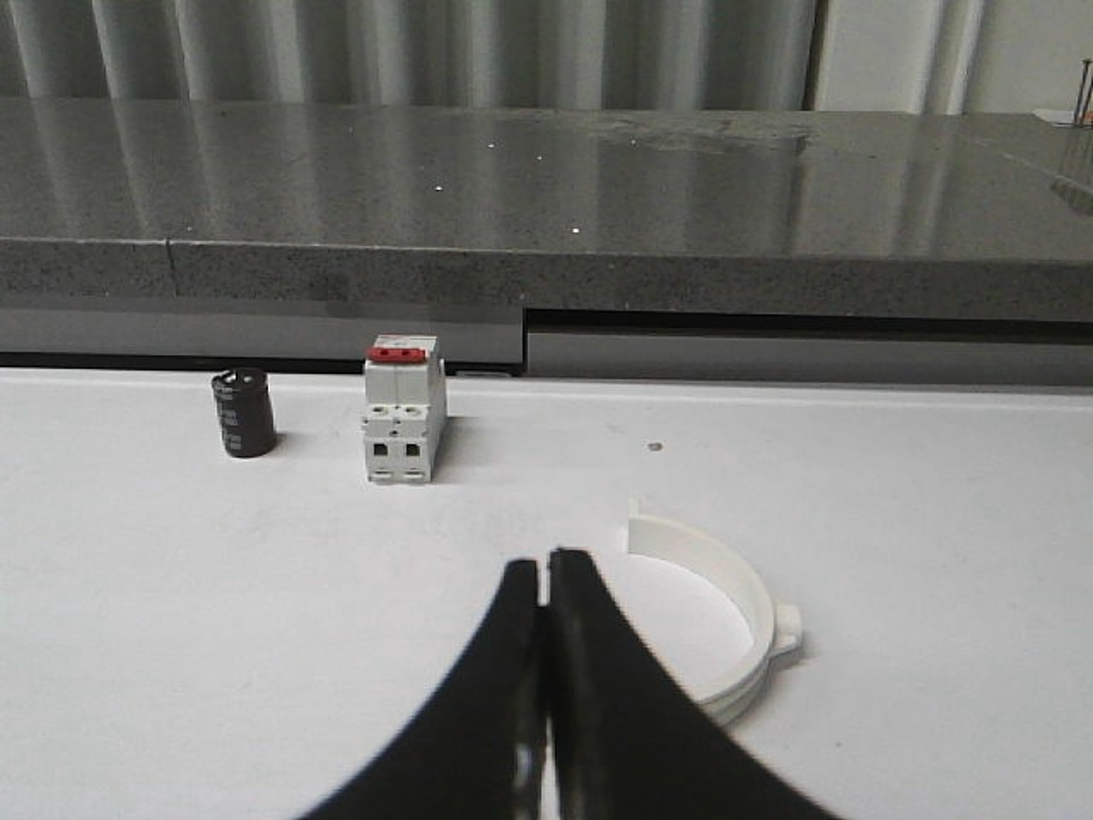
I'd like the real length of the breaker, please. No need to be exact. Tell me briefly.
0.08 m end to end.
